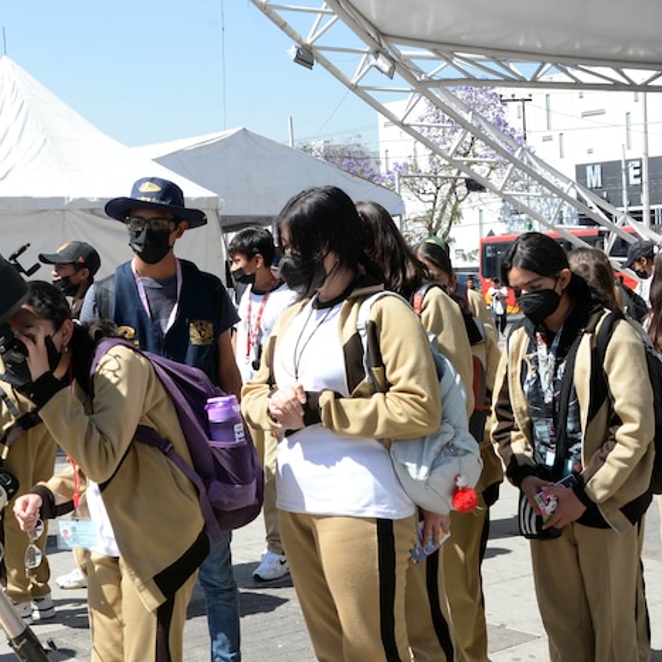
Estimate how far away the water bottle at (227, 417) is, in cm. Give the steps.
Opposite edges: (220, 396), (230, 444)
Real size ≈ 15.4 cm
Size in the image = sqrt((230 - 220)^2 + (444 - 396)^2) = 49 px
Focal length ≈ 1220 px
Distance = focal length * real size / size in the image = 1220 * 15.4 / 49 = 383.4 cm
